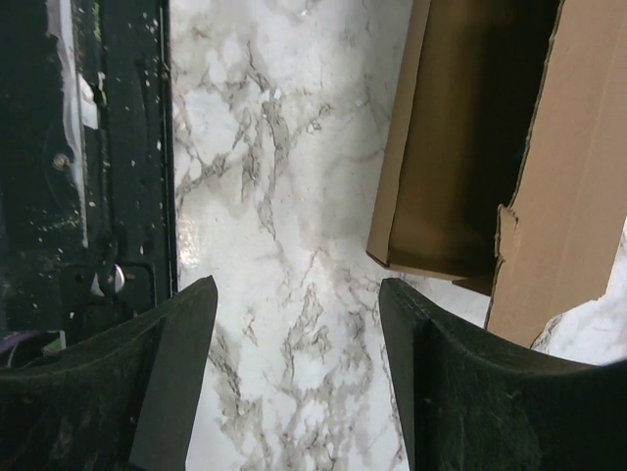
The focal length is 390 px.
Looking through the camera, the spot at pixel (496, 141) is about 34 cm away.
Looking through the camera, the spot at pixel (33, 298) is about 31 cm away.
Given the spot at pixel (274, 401) and the spot at pixel (166, 311), the farther one from the lens is the spot at pixel (274, 401).
The distance between the camera and the spot at pixel (361, 404) comes out to 36 cm.
